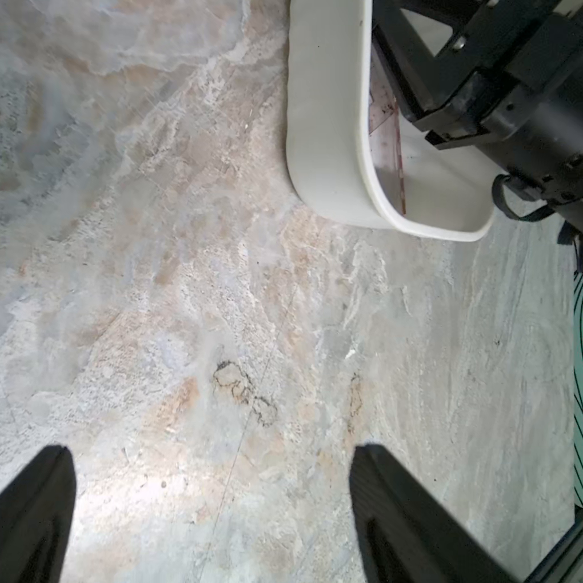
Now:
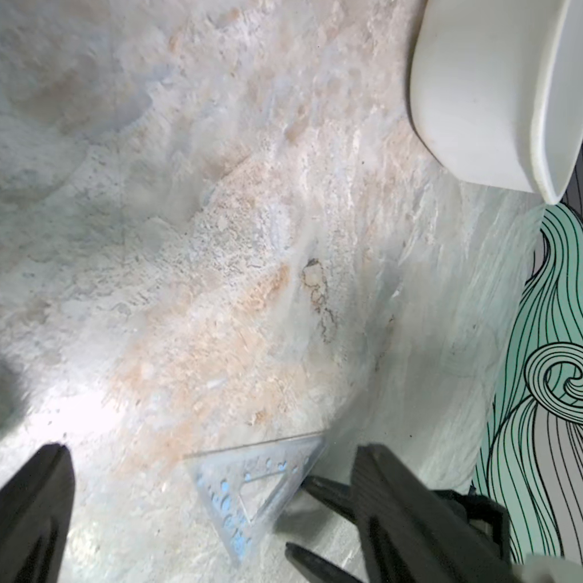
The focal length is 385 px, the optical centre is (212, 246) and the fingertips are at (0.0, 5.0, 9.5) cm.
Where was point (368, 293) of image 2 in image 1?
[310, 365]
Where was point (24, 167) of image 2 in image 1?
out of view
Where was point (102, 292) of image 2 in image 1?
[3, 462]
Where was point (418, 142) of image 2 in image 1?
[323, 217]
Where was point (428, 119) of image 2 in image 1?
[315, 204]
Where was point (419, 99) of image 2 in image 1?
[299, 189]
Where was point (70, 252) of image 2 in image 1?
out of view
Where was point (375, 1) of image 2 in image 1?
[224, 139]
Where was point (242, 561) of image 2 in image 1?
out of view
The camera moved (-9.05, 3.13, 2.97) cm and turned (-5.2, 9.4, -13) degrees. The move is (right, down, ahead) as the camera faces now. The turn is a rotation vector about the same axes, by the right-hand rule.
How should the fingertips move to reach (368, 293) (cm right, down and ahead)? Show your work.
Match in image 1: (310, 365)
Lens distortion: small
With the camera's turn undone = (310, 365) rotated by (5.2, -9.4, 13) degrees = (220, 337)
Disparity in x = 220 − 368 = -148 px
Pixels from centre = 220 − 212 = 8 px
Depth = (focal length × move right − pixels from centre × move ahead) ÷ disparity = (385 × (-9.05) − 8 × 2.97) ÷ (-148) = (-3484.25 − 23.76) ÷ (-148) = -3508.01 ÷ (-148) = 23.7 cm
Right of the camera ≈ 9.6 cm
Down from the camera ≈ 2.7 cm
From the fingertips = (right, down, depth) − fingertips = (9.6, 2.7, 23.7) − (0.0, 5.0, 9.5) = (9.6, -2.3, 14.2) cm
Is that point where the fingertips would close? no
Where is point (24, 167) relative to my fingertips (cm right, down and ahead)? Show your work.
Match in image 1: out of view, so can't triangulate
Depth ≈ 9.4 cm
Right of the camera = (x − centre x) × depth ÷ focal length = (24 − 212) × 9.4 ÷ 385 = -4.6 cm
Down from the camera = (y − centre y) × depth ÷ focal length = (167 − 246) × 9.4 ÷ 385 = -1.9 cm
From the fingertips = (right, down, depth) − fingertips = (-4.6, -1.9, 9.4) − (0.0, 5.0, 9.5) = (-4.6, -6.9, -0.1) cm
Is that point where the fingertips would close? no
